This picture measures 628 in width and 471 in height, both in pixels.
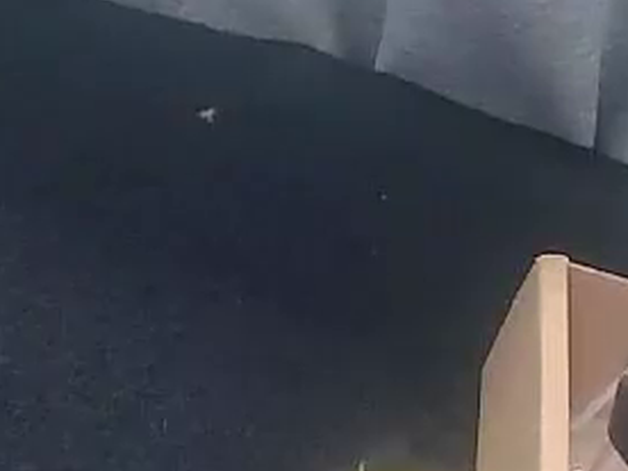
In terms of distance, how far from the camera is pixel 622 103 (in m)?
0.45

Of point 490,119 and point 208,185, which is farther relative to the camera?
point 490,119

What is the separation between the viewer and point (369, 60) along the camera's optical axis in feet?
1.57

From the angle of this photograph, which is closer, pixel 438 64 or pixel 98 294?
pixel 98 294

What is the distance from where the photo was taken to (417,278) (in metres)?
0.38

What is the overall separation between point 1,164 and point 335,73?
18.3cm

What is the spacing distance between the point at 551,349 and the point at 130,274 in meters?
0.15

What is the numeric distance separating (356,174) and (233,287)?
102mm

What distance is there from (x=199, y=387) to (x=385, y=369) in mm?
65

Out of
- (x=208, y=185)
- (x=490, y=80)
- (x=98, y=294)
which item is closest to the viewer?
(x=98, y=294)

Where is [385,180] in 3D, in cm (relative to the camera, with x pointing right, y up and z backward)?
(3.0, 2.3, -43.3)

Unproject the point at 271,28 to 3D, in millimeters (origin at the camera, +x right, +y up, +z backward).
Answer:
(-19, 93, -478)

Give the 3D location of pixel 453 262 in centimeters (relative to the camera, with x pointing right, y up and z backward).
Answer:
(5.4, -1.1, -39.8)

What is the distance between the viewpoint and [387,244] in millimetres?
396

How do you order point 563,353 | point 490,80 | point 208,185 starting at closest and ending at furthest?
point 563,353 < point 208,185 < point 490,80

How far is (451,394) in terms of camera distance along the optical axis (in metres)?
0.34

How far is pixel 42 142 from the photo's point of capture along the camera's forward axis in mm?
393

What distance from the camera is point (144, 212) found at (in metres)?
0.37

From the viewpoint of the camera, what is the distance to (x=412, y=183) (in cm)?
43.7

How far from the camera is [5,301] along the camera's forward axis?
0.32 meters

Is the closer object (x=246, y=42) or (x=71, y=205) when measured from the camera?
(x=71, y=205)

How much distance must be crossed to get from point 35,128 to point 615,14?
23.3cm

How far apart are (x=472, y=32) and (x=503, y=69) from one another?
2.2 cm
